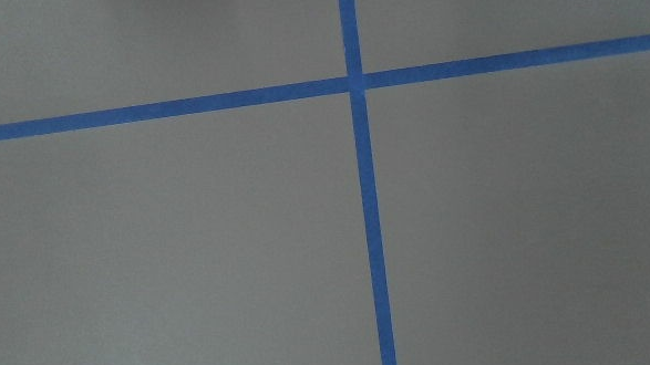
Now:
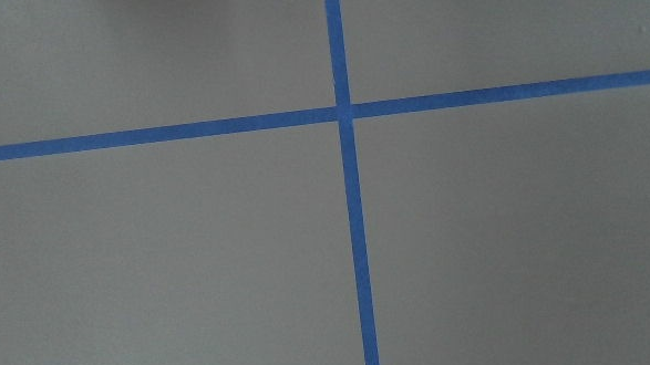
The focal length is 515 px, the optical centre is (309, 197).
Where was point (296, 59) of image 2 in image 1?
[303, 26]
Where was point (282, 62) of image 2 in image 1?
[289, 30]
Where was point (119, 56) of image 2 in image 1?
[116, 28]
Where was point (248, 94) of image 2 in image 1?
[254, 65]
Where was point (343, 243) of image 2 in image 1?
[357, 222]
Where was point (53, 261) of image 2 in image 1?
[56, 244]
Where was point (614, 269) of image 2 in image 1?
[645, 245]
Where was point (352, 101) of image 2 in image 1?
[364, 70]
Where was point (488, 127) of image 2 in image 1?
[511, 96]
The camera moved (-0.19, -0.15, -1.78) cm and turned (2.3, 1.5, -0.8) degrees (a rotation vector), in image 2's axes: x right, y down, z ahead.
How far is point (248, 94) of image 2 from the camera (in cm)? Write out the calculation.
Same point in image 1: (254, 65)
Lens distortion: small
With the camera's turn undone = (254, 65) rotated by (-2.3, -1.5, 0.8) degrees = (243, 86)
Parallax in y = 86 - 94 = -8 px, too small to triangulate
Estimated depth ≈ 35.0 cm
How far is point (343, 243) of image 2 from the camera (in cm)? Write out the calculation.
Same point in image 1: (357, 222)
Lens distortion: small
With the camera's turn undone = (357, 222) rotated by (-2.3, -1.5, 0.8) degrees = (343, 243)
Parallax in x = 343 - 343 = 0 px, too small to triangulate
Estimated depth ≈ 35.7 cm
